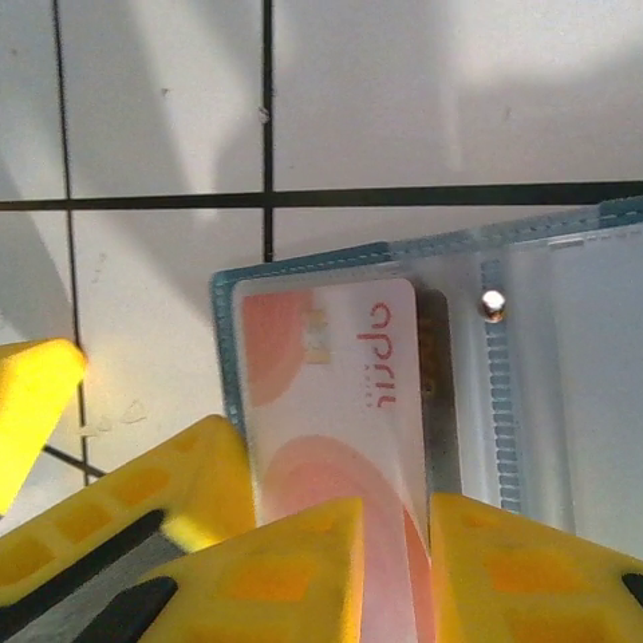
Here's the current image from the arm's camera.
1. How far off are the gripper fingertips from the whitish-pink card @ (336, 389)?
2.9 centimeters
